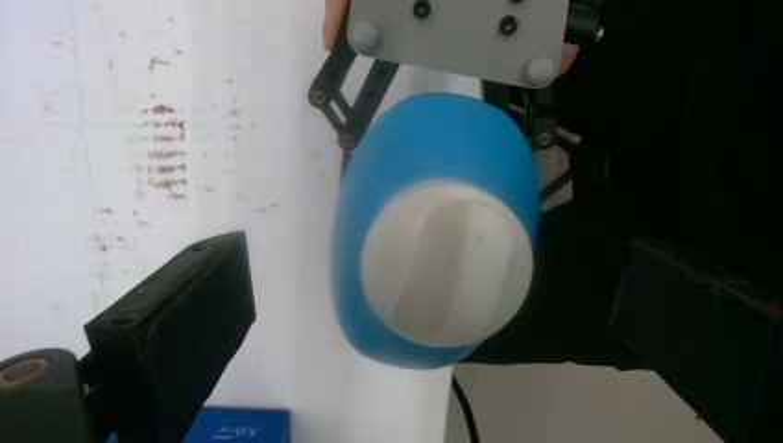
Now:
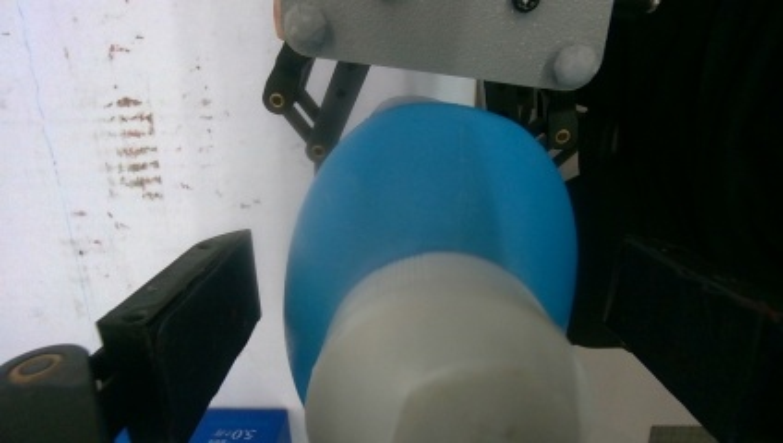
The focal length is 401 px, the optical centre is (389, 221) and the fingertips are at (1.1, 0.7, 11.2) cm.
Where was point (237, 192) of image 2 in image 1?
[256, 197]
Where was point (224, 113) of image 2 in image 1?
[250, 123]
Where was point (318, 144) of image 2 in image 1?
[348, 135]
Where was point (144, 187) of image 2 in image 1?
[170, 188]
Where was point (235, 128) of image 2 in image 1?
[260, 137]
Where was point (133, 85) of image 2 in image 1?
[169, 94]
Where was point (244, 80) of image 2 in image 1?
[271, 94]
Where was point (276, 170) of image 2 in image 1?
[294, 178]
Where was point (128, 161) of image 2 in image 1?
[157, 163]
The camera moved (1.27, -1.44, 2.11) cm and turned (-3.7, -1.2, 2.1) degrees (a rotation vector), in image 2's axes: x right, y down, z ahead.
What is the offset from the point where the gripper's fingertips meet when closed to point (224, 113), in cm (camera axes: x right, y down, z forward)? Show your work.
In image 1: (250, 123)
Lens distortion: small
Corrected for the turn = (250, 123) rotated by (3.7, 1.2, -2.1) degrees = (253, 101)
Parallax in x = 253 - 224 = 29 px
Pixels from centre = 253 - 389 = -136 px
Depth = (focal length * move right - pixels from centre * move ahead) / parallax = (401 * 1.27 - (-136) * 2.11) / 29 = (509.27 - (-286.96)) / 29 = 796.23 / 29 = 27.5 cm
Right of the camera ~ -11.4 cm
Down from the camera ~ -7.5 cm
Offset = (right, down, depth) - fingertips = (-11.4, -7.5, 27.5) - (1.1, 0.7, 11.2) = (-12.5, -8.2, 16.3) cm
Between the fingers? no
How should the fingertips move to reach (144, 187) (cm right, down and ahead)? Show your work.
In image 1: (170, 188)
Lens distortion: small
Corrected for the turn = (170, 188) rotated by (3.7, 1.2, -2.1) degrees = (178, 170)
Parallax in x = 178 - 144 = 34 px
Pixels from centre = 178 - 389 = -211 px
Depth = (focal length * move right - pixels from centre * move ahead) / parallax = (401 * 1.27 - (-211) * 2.11) / 34 = (509.27 - (-445.21)) / 34 = 954.48 / 34 = 28.1 cm
Right of the camera = (x - centre x) * depth / focal length = (144 - 389) * 28.1 / 401 = -17.2 cm
Down from the camera = (y - centre y) * depth / focal length = (187 - 221) * 28.1 / 401 = -2.4 cm
Offset = (right, down, depth) - fingertips = (-17.2, -2.4, 28.1) - (1.1, 0.7, 11.2) = (-18.3, -3.1, 16.9) cm
Between the fingers? no
